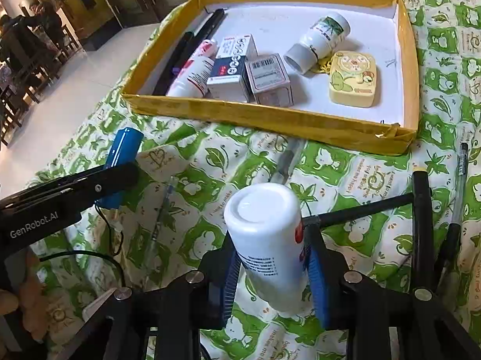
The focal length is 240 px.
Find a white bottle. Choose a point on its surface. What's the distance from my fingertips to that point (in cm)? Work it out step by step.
Where the fingertips would meet: at (271, 238), depth ≈ 12.9 cm
White bottle: at (263, 215), depth ≈ 8.4 cm
Forward = object depth − fingertip depth = 8.4 − 12.9 = -4.5 cm
Right of the fingertips ≈ -0.3 cm
Down from the fingertips ≈ -2.1 cm
Total distance = √(forward² + right² + down²) = √((-4.5)² + (-0.3)² + (-2.1)²) = 5.0 cm
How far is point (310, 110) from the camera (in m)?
0.222
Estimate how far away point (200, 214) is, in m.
0.196
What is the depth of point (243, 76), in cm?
21.5
